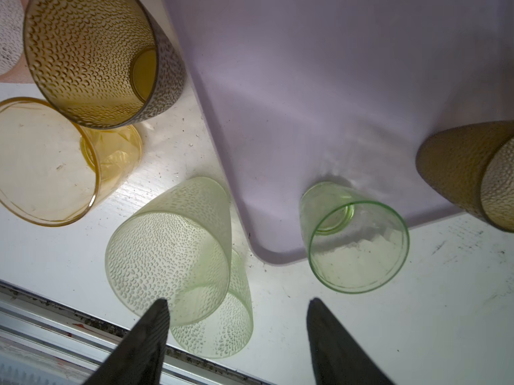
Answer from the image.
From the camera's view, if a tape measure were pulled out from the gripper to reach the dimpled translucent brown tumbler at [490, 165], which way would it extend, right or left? right
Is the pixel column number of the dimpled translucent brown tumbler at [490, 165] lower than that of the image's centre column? no
